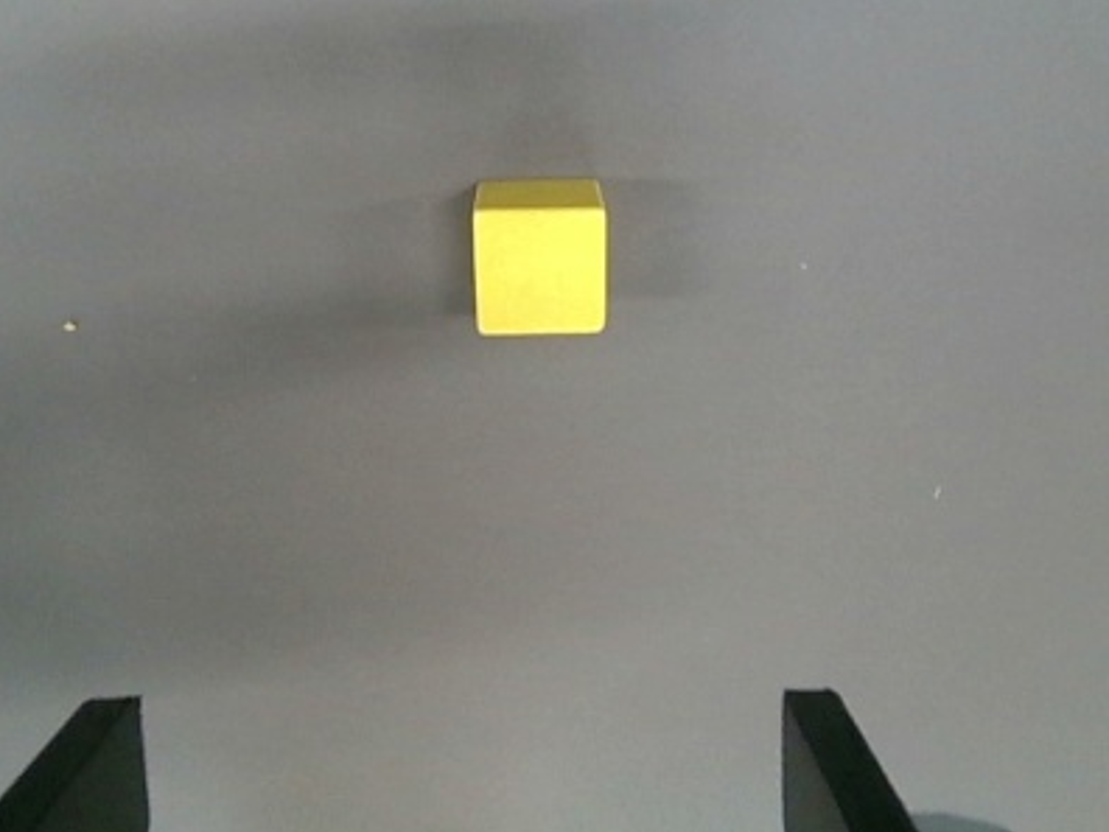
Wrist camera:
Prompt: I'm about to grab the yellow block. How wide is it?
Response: 5.2 centimetres

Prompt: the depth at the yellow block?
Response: 40.8 centimetres

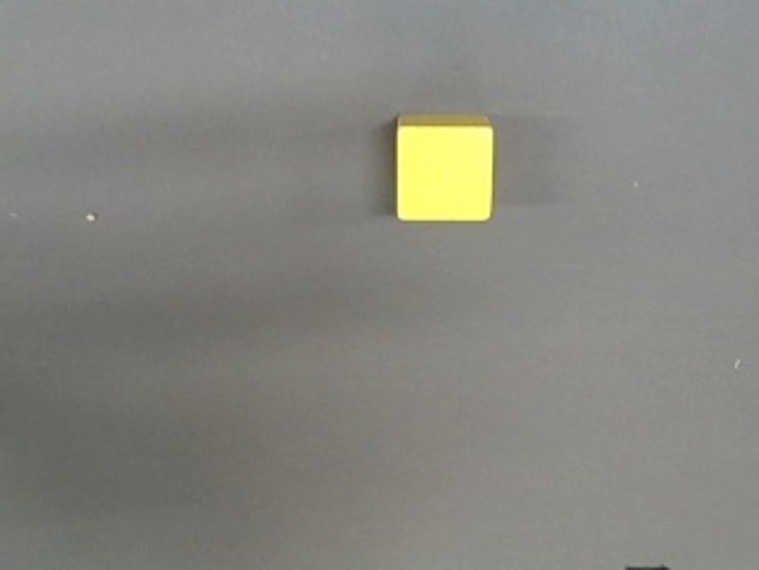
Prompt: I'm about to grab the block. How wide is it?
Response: 5.3 centimetres

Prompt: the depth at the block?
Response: 48.8 centimetres

